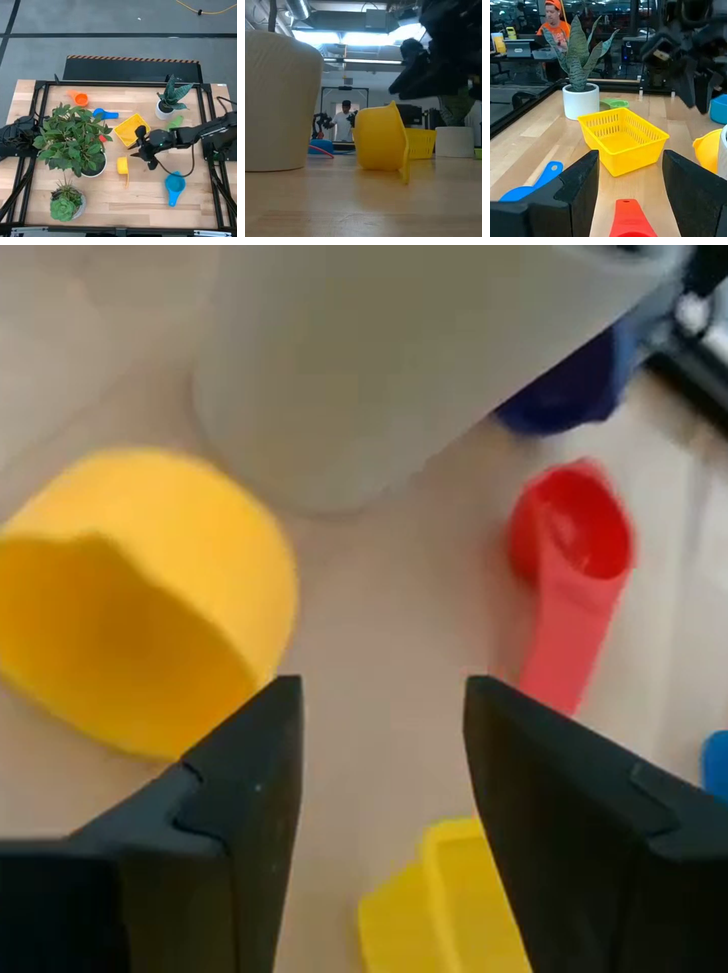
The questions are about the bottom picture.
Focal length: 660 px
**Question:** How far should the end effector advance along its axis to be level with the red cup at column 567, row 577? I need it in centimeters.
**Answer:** 17.1

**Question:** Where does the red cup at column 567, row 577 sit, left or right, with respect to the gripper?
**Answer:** right

